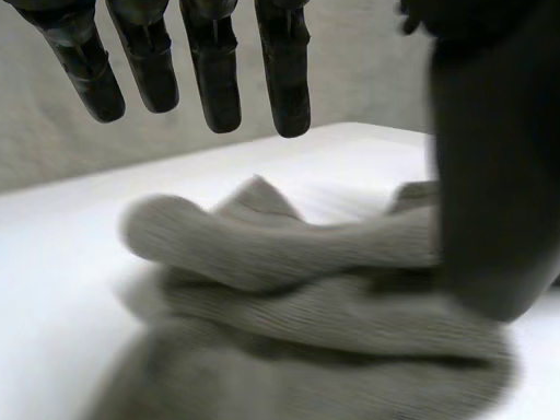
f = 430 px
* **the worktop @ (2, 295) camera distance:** 14 in
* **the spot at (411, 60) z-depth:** 43 in
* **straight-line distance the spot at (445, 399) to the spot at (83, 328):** 10 in
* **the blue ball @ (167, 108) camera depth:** not visible
